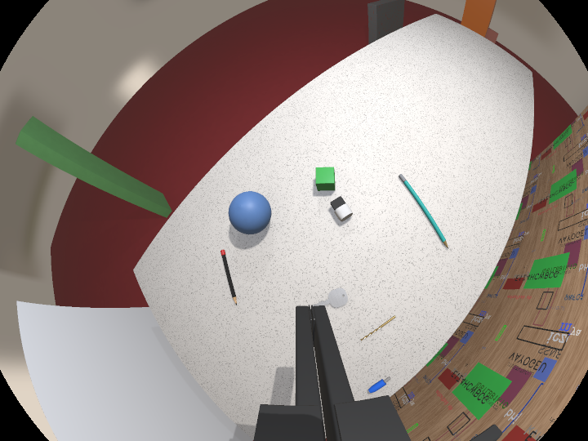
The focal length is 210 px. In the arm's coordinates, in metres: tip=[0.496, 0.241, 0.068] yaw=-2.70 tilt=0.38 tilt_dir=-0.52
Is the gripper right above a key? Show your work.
Key: at (335, 298)
Going straight down, the gripper lands at: (327, 295)
Gap right in the picture ≈ 0.011 m
Gap up in the picture ≈ -0.004 m
Picture right, in the arm's axes = (cos(yaw), sin(yaw)) = (cos(-2.70), sin(-2.70)) = (-0.904, -0.427)
Picture up, in the arm's axes = (-sin(yaw), cos(yaw)) = (0.427, -0.904)
Move = gap right * picture right + gap up * picture up = 0.011 * (-0.904, -0.427) + (-0.004) * (0.427, -0.904) = (-0.012, -0.001) m
Target = tip + move = (0.496, 0.241) + (-0.012, -0.001) = (0.484, 0.240) m
Distance to move = sqrt((-0.012)^2 + (-0.001)^2) = 0.012 m
Lined up (within 0.02 m)? 0.012 < 0.02, so yes
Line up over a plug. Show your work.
Plug: at (341, 208)
Going straight down, the gripper lands at: (327, 295)
Gap right in the picture ≈ 0.026 m
Gap up in the picture ≈ 0.125 m
Picture right, in the arm's axes = (cos(yaw), sin(yaw)) = (cos(-2.70), sin(-2.70)) = (-0.904, -0.427)
Picture up, in the arm's axes = (-sin(yaw), cos(yaw)) = (0.427, -0.904)
Move = gap right * picture right + gap up * picture up = 0.026 * (-0.904, -0.427) + 0.125 * (0.427, -0.904) = (0.030, -0.124) m
Target = tip + move = (0.496, 0.241) + (0.030, -0.124) = (0.526, 0.117) m
Distance to move = sqrt(0.030^2 + (-0.124)^2) = 0.128 m
Lined up before moving (within 0.02 m)? 0.128 >= 0.02, so no
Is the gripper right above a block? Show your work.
Block: at (325, 179)
Going straight down, the gripper lands at: (327, 295)
Gap right in the picture ≈ 0.004 m
Gap up in the picture ≈ 0.171 m
Picture right, in the arm's axes = (cos(yaw), sin(yaw)) = (cos(-2.70), sin(-2.70)) = (-0.904, -0.427)
Picture up, in the arm's axes = (-sin(yaw), cos(yaw)) = (0.427, -0.904)
Move = gap right * picture right + gap up * picture up = 0.004 * (-0.904, -0.427) + 0.171 * (0.427, -0.904) = (0.069, -0.156) m
Target = tip + move = (0.496, 0.241) + (0.069, -0.156) = (0.565, 0.085) m
Distance to move = sqrt(0.069^2 + (-0.156)^2) = 0.171 m
Lined up (within 0.02 m)? 0.171 >= 0.02, so no
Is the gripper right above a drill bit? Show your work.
Drill bit: at (379, 327)
Going straight down, the gripper lands at: (327, 295)
Gap right in the picture ≈ 0.078 m
Gap up in the picture ≈ -0.051 m
Picture right, in the arm's axes = (cos(yaw), sin(yaw)) = (cos(-2.70), sin(-2.70)) = (-0.904, -0.427)
Picture up, in the arm's axes = (-sin(yaw), cos(yaw)) = (0.427, -0.904)
Move = gap right * picture right + gap up * picture up = 0.078 * (-0.904, -0.427) + (-0.051) * (0.427, -0.904) = (-0.092, 0.013) m
Target = tip + move = (0.496, 0.241) + (-0.092, 0.013) = (0.404, 0.254) m
Distance to move = sqrt((-0.092)^2 + 0.013^2) = 0.093 m
Lined up (within 0.02 m)? 0.093 >= 0.02, so no
